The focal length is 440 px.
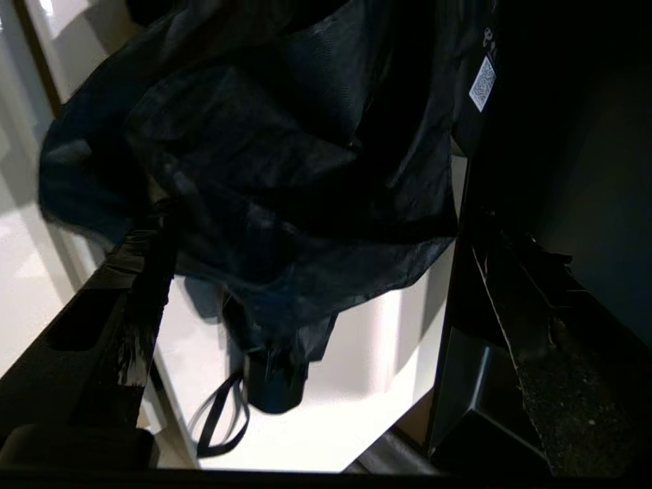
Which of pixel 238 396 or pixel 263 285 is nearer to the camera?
pixel 263 285

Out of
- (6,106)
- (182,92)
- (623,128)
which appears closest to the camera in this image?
(182,92)

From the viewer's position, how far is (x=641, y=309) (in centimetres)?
43.6

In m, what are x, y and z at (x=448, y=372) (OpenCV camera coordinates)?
(0.180, 0.190, 0.664)

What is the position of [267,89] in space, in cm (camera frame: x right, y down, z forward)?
(-1.8, -4.6, 12.9)

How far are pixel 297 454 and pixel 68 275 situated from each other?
0.796ft

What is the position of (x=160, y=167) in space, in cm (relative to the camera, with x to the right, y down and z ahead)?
(-4.6, -2.1, 11.7)

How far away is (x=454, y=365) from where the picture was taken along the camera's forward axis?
0.67 metres

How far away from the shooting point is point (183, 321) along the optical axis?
0.747 ft

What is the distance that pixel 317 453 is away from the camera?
16.09 inches

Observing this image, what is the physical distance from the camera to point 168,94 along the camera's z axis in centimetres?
11.3

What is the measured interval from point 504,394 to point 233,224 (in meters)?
0.77

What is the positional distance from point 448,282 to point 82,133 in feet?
1.42

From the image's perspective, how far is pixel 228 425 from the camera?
11.41 inches

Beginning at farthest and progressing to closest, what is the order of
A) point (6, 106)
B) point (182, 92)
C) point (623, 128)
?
point (623, 128)
point (6, 106)
point (182, 92)

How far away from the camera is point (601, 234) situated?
43.5 cm

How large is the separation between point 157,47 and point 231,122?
29mm

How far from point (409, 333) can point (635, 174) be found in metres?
0.25

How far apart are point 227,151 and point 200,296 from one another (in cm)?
12.3

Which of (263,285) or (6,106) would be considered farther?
(6,106)

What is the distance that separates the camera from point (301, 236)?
5.64 inches

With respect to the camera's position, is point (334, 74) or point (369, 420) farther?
point (369, 420)

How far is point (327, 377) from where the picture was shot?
36.3cm
